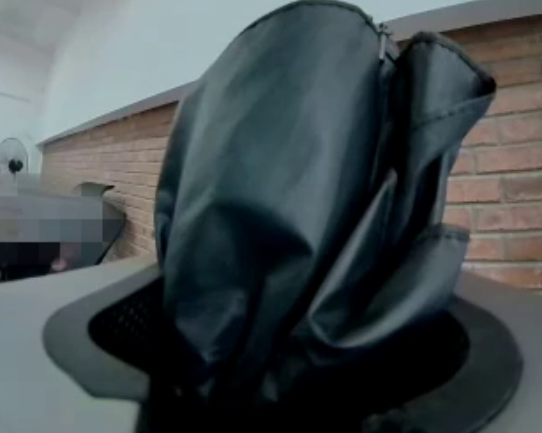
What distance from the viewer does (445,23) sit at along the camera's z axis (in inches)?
14.22

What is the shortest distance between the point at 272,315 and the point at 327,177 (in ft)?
0.15

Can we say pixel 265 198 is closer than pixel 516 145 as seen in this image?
Yes

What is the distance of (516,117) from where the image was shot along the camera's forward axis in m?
0.39

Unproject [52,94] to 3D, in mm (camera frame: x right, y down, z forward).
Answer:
(-2783, -1292, 2508)

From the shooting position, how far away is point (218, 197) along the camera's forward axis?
7.4cm

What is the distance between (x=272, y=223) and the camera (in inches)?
2.89

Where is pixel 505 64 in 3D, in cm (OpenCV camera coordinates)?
(49.2, -26.7, 37.0)

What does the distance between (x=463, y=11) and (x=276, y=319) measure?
1.861ft

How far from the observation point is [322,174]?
7.1cm

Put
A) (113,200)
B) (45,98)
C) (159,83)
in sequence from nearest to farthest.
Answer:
(159,83)
(113,200)
(45,98)

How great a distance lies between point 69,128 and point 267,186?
94.89 inches

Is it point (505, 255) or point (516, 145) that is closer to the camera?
point (516, 145)

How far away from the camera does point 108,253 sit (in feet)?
4.90

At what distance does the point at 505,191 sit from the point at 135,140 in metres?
1.49

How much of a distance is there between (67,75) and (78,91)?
2.488 feet

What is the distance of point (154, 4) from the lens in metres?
0.93

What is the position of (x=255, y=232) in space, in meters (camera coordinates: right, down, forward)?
(-0.004, 0.005, 0.076)

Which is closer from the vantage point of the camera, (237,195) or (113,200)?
(237,195)

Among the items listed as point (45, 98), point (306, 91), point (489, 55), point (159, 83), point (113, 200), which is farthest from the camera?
point (45, 98)

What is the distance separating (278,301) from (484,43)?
2.144 ft

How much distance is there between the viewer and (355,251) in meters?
0.08

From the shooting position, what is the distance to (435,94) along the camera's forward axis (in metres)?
0.06
